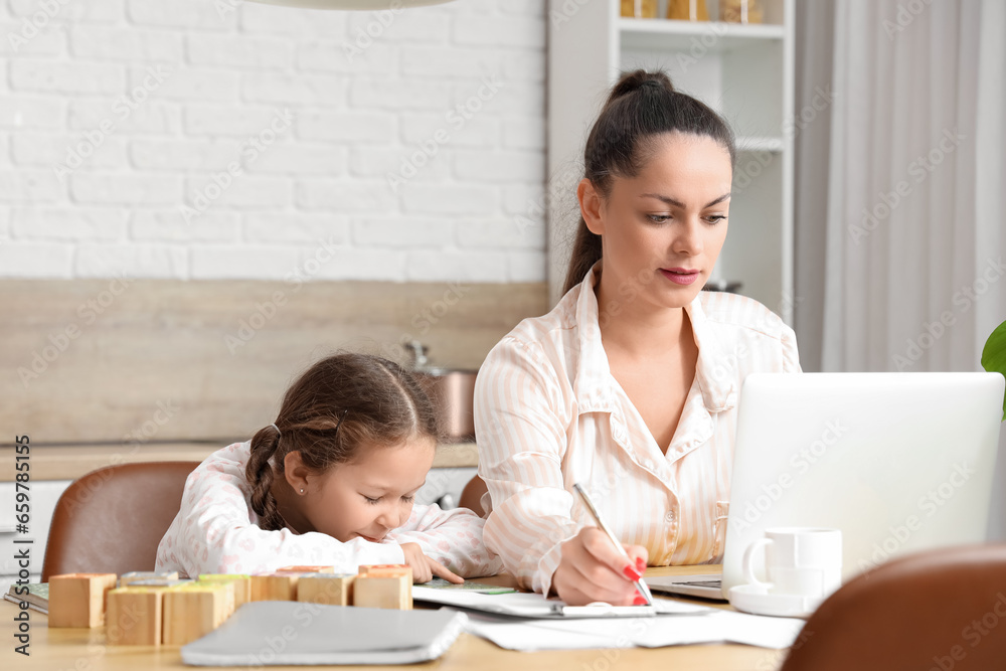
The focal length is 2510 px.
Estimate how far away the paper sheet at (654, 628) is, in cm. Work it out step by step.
Edges: (471, 632), (801, 628)
Physical size ≈ 32.6 cm
Size in the image = sqrt((801 - 471)^2 + (632 - 628)^2) = 330 px
Distance = focal length * physical size / size in the image = 2510 * 32.6 / 330 = 248.0 cm
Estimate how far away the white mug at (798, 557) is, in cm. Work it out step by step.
Edges: (742, 563), (842, 563)
Physical size ≈ 10.3 cm
Size in the image = 842 - 742 = 100 px
Distance = focal length * physical size / size in the image = 2510 * 10.3 / 100 = 258.5 cm
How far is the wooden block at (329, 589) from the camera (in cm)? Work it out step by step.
Edges: (297, 587), (352, 591)
Physical size ≈ 5.6 cm
Size in the image = sqrt((352 - 297)^2 + (591 - 587)^2) = 55 px
Distance = focal length * physical size / size in the image = 2510 * 5.6 / 55 = 255.6 cm
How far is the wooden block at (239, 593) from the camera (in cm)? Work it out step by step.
Edges: (197, 580), (251, 581)
Physical size ≈ 5.4 cm
Size in the image = sqrt((251 - 197)^2 + (581 - 580)^2) = 54 px
Distance = focal length * physical size / size in the image = 2510 * 5.4 / 54 = 251.0 cm
